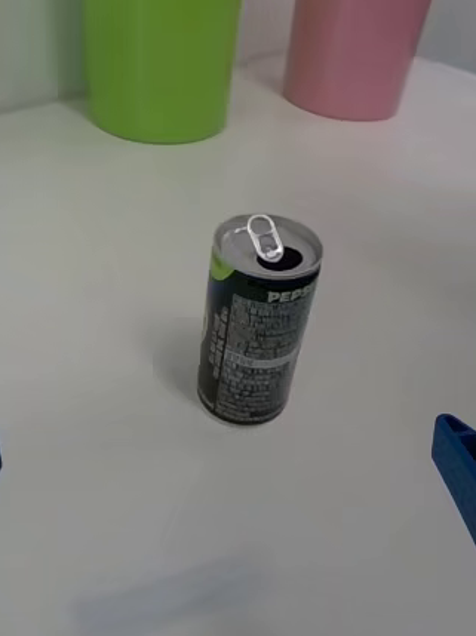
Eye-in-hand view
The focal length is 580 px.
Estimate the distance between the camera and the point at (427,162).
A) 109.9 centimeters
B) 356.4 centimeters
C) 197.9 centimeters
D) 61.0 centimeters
D
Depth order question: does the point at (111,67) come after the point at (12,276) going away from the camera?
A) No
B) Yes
B
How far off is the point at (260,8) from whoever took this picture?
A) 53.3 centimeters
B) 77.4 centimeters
B
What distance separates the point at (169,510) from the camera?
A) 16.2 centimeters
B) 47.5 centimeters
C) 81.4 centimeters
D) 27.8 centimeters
D
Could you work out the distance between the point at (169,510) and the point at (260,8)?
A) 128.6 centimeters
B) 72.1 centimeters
B
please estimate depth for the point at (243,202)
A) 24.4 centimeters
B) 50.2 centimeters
B
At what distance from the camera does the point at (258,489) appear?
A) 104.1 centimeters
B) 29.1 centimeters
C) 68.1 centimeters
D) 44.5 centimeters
B
